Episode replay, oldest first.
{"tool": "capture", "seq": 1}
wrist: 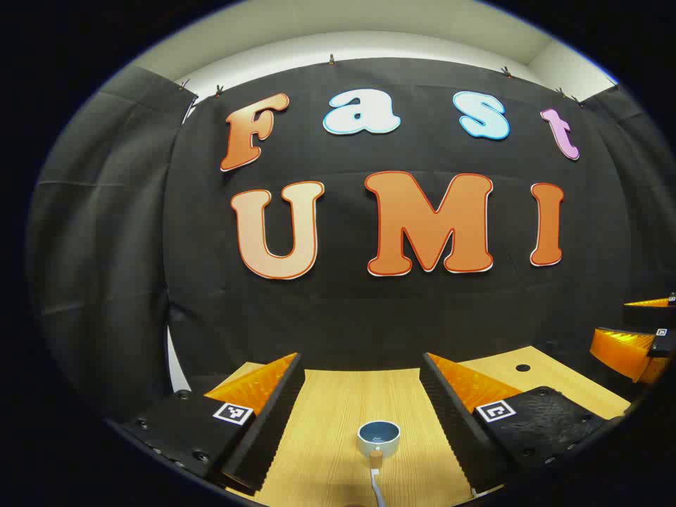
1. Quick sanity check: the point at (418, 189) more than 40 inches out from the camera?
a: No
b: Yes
a
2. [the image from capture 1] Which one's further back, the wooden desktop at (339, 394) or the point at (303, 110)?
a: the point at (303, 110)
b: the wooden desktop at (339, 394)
a
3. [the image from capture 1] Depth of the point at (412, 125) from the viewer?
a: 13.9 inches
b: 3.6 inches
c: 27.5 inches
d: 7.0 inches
c
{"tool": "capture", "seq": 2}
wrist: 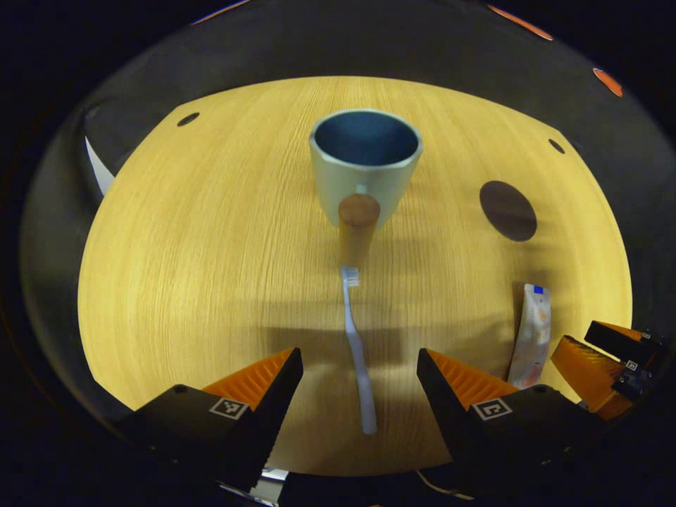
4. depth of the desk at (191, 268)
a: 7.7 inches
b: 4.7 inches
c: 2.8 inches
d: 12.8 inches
a
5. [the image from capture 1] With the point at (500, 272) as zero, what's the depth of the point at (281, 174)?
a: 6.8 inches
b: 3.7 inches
a
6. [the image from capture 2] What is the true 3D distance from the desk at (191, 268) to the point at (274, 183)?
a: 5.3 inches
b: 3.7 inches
a
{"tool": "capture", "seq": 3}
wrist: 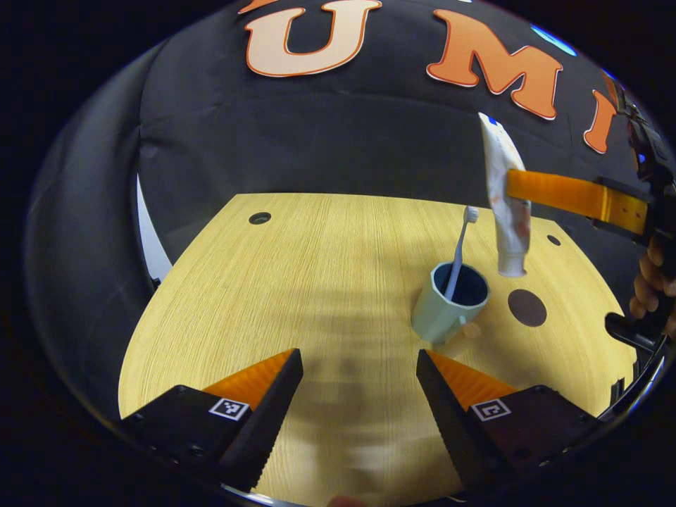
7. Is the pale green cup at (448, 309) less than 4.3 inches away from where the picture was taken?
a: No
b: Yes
a
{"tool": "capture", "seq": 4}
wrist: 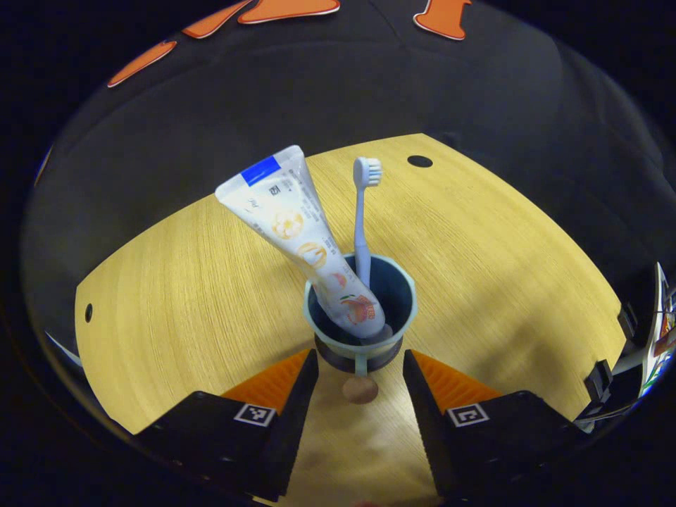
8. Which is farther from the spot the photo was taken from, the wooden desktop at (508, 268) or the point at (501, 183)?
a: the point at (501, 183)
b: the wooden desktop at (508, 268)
a
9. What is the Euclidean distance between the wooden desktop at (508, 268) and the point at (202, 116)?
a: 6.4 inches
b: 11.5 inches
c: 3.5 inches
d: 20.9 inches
d
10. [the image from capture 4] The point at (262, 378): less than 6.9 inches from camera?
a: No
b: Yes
b
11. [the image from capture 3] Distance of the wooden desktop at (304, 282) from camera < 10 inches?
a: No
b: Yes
a
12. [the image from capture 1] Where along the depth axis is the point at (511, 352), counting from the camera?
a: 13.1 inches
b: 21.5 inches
b
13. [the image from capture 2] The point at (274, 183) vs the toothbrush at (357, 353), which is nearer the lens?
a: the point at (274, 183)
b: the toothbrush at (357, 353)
b
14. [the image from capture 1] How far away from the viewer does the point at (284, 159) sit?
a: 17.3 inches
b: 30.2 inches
b
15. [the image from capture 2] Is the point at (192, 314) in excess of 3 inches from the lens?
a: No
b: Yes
b
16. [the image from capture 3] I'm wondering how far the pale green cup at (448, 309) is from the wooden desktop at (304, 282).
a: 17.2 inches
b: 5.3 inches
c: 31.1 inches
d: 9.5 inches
d
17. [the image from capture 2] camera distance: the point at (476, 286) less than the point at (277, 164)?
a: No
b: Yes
b
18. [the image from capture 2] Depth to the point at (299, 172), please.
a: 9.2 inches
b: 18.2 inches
a
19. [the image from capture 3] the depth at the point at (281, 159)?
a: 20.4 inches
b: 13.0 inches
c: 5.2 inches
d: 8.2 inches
a
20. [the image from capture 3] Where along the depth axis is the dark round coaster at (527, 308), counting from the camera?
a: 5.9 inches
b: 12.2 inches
b
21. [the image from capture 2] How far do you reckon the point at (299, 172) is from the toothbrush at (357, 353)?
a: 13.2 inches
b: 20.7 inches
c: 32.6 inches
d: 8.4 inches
d
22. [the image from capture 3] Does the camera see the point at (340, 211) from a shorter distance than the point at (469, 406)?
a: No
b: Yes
a
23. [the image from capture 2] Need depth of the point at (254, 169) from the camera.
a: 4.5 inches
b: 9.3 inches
b
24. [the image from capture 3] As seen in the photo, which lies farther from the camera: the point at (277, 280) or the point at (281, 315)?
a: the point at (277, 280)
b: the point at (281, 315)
a
